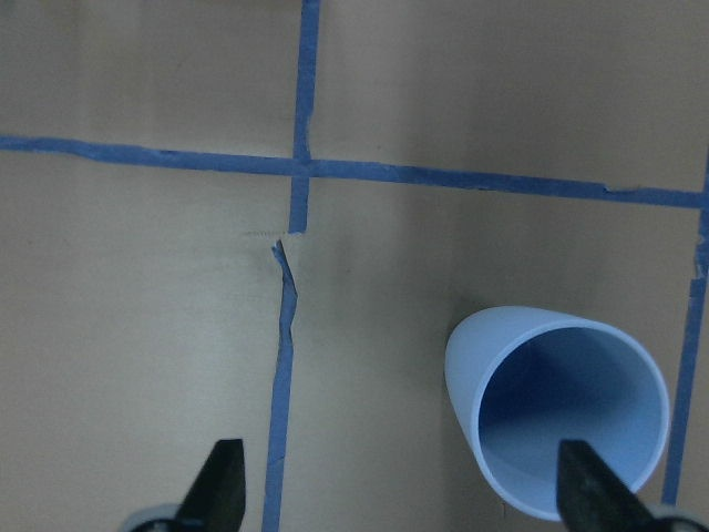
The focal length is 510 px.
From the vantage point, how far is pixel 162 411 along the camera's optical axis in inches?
11.33

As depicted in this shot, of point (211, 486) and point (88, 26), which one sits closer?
point (211, 486)

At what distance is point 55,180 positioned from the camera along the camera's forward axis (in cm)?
27.4

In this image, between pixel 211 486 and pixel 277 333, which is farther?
pixel 277 333

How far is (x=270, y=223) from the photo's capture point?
11.12 inches

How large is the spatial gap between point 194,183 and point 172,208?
18 millimetres

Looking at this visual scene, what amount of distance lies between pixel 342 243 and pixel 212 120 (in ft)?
0.32

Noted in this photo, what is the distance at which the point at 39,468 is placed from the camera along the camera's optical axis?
28.6cm

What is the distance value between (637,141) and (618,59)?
4.7 centimetres

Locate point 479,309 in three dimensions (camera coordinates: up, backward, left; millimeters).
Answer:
(-26, -293, -68)

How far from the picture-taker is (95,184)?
276 millimetres

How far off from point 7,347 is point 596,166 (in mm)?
343

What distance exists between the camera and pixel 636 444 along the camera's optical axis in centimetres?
20.9

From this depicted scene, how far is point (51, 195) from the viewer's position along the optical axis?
0.28 metres

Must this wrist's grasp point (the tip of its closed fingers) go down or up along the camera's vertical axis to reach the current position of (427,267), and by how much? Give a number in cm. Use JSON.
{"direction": "up", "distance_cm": 5.7}

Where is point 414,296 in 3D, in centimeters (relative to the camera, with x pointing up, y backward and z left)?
(-1.8, -29.1, -3.1)

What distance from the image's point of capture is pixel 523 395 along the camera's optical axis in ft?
0.94

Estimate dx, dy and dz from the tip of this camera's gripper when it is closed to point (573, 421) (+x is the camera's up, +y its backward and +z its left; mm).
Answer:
(-16, -83, -90)

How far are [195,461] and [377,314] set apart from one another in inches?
5.24

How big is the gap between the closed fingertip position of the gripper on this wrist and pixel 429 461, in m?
0.15

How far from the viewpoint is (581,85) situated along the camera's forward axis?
0.29 metres

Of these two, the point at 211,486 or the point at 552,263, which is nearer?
the point at 211,486

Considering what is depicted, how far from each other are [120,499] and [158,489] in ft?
0.07

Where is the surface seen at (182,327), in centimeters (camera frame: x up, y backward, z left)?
(-3.5, -28.4, 9.8)

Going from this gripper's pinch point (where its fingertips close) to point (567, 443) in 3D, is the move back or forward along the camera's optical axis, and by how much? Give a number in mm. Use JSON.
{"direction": "back", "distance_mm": 21}
